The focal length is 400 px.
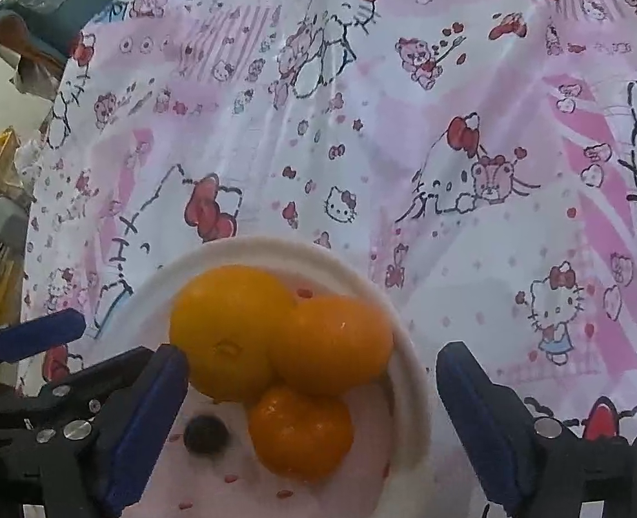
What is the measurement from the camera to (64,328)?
187 mm

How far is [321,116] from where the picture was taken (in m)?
0.22

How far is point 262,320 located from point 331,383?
40 millimetres

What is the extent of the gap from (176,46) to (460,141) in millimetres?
299

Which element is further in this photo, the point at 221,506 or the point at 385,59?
the point at 385,59

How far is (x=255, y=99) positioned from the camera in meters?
0.27

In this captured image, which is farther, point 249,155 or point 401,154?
point 249,155

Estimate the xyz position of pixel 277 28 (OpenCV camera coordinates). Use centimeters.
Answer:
(-3.5, -19.7, 29.9)

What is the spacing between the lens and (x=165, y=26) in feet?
1.11

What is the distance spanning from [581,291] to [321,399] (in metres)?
0.11

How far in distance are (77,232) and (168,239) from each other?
94 mm

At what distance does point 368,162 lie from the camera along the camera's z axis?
0.20 m

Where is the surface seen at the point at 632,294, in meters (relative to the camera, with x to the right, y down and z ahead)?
(0.125, 0.015, 0.122)

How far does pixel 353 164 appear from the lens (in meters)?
0.20

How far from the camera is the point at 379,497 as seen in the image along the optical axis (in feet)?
0.45

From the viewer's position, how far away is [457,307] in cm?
16.1

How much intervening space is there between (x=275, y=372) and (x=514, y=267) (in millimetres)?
109

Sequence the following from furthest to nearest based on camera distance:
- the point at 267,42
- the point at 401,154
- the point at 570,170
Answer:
the point at 267,42 > the point at 401,154 > the point at 570,170

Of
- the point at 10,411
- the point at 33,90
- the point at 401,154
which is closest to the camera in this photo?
the point at 10,411

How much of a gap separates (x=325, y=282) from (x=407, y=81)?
0.455ft

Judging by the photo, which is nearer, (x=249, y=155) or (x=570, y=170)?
(x=570, y=170)

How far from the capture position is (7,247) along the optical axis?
1.40 meters

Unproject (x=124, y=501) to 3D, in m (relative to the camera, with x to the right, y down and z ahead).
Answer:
(-0.040, 0.051, 0.064)
